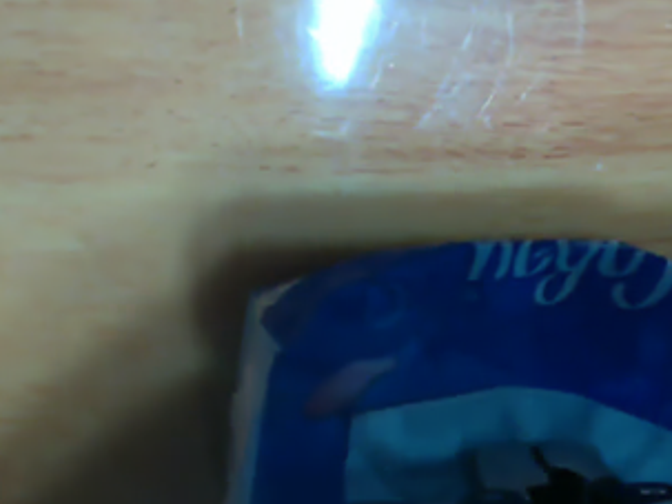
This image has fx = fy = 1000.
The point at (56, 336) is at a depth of 22 cm.
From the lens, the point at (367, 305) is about 19 cm away.
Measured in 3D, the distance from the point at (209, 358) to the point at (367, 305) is 5 cm.
